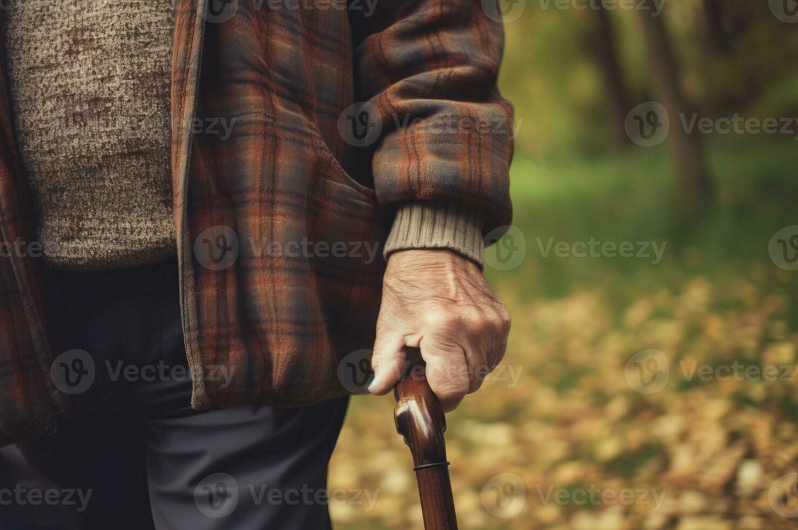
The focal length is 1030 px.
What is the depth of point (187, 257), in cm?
80.8
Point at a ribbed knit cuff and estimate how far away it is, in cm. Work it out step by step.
Position in the image: (438, 228)
Opposite edges: (391, 226), (481, 231)
Apparent span = sqrt((481 - 391)^2 + (231 - 226)^2) = 90 px
True span: about 7.5 cm
Distance from the camera = focal length * true span / apparent span = 1030 * 7.5 / 90 = 85.8 cm
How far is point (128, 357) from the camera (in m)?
0.863
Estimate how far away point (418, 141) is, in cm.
86.7
